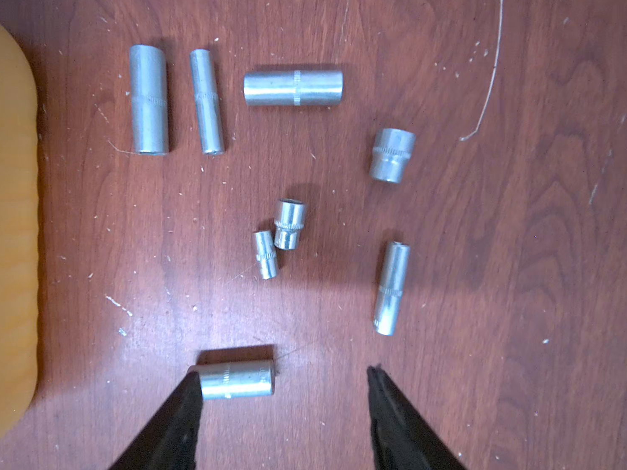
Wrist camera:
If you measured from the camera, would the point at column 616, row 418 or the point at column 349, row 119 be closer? Looks like the point at column 349, row 119.
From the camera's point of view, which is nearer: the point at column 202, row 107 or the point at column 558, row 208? The nearer one is the point at column 202, row 107.
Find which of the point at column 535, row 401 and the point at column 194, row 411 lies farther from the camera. Probably the point at column 535, row 401.
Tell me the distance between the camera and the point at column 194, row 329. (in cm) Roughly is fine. Its depth is about 16 cm.
